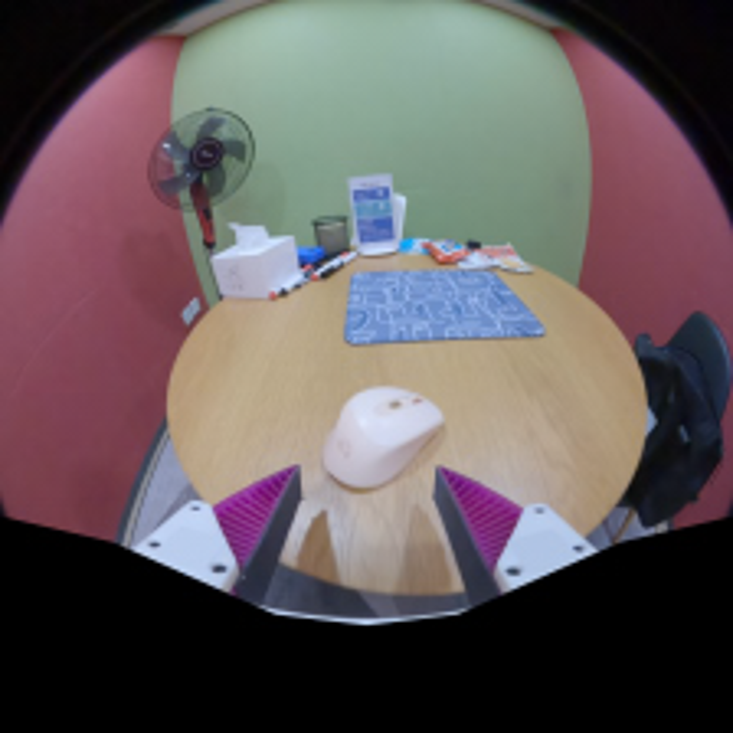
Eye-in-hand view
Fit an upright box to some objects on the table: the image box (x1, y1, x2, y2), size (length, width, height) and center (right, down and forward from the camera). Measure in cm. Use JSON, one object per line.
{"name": "white computer mouse", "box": [324, 386, 445, 488], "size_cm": [10.1, 6.2, 4.2], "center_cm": [1.2, 5.7, 23.6]}

